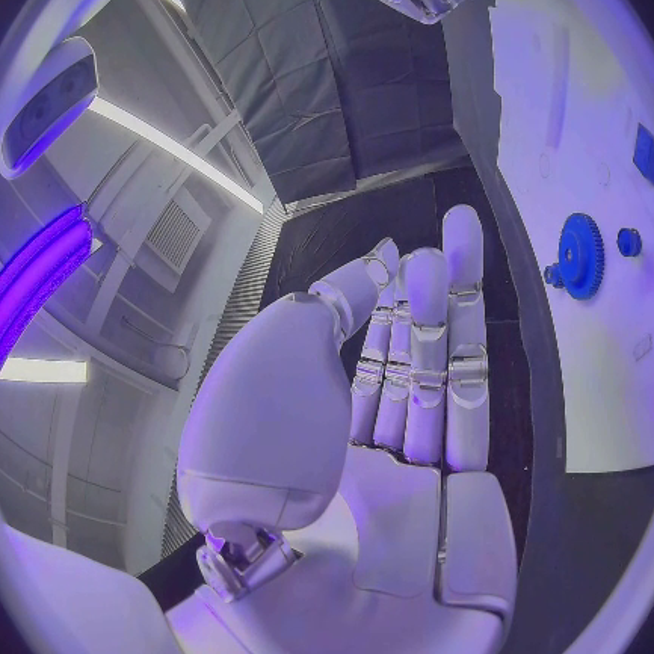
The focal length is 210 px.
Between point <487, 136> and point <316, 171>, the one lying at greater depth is point <316, 171>.
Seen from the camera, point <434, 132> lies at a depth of 36.6 inches.
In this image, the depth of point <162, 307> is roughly 57.4 inches.
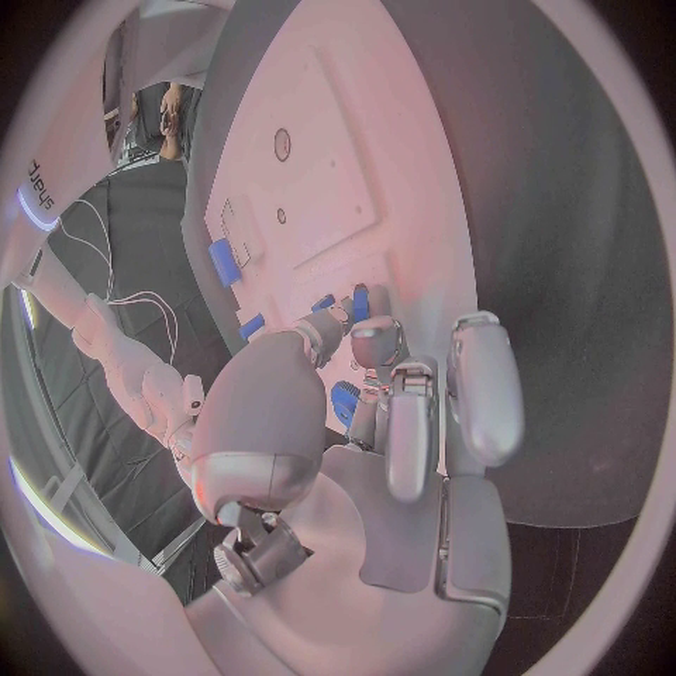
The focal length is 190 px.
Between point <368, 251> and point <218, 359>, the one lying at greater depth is point <218, 359>.
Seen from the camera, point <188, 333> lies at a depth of 34.9 inches.
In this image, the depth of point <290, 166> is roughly 5.2 inches.
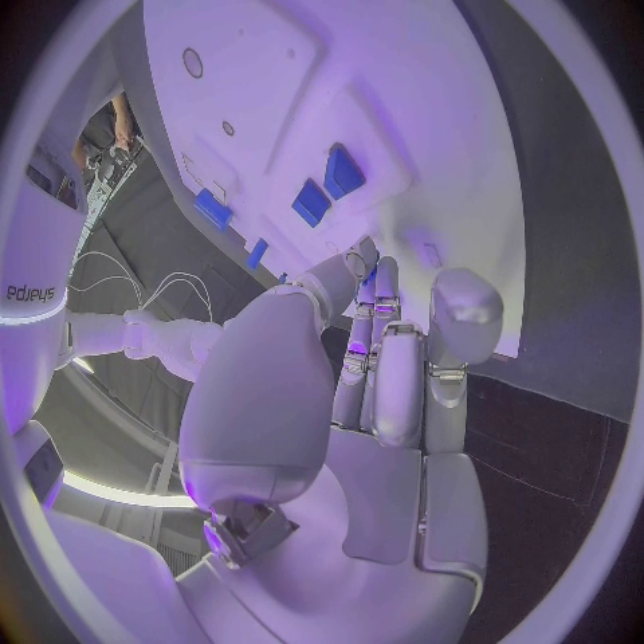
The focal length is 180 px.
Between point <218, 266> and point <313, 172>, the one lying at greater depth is point <218, 266>.
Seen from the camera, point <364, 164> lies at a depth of 3.2 inches.
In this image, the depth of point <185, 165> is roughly 6.0 inches.
